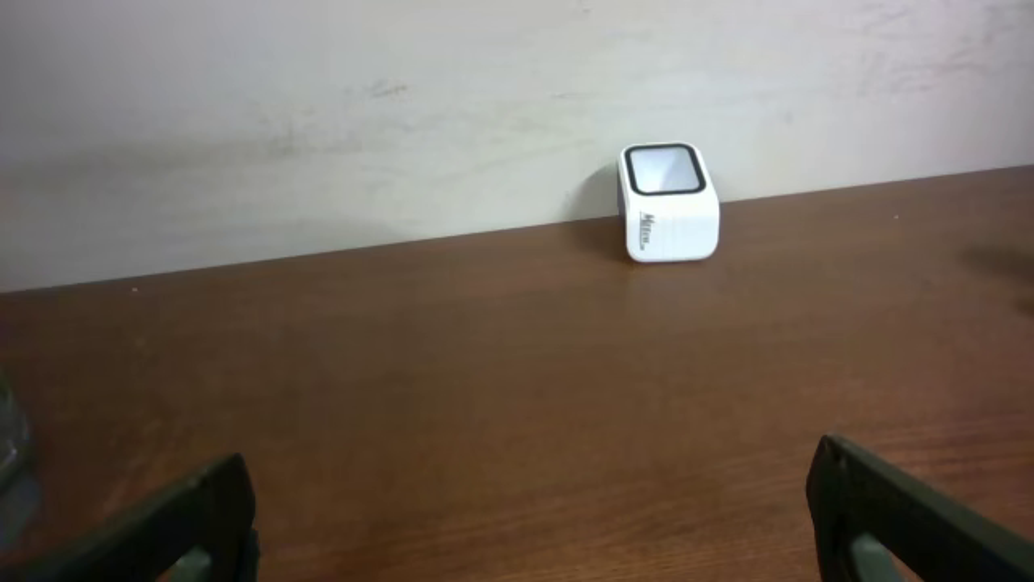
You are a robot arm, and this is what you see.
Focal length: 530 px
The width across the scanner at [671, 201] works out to 9.3cm.
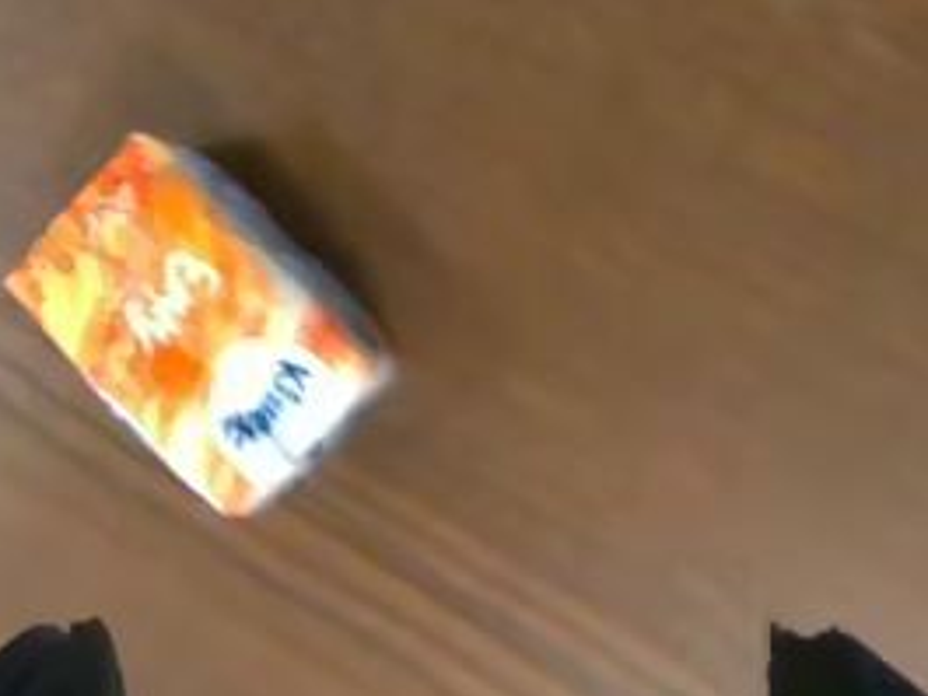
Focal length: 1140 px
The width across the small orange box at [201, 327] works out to 5.5cm.
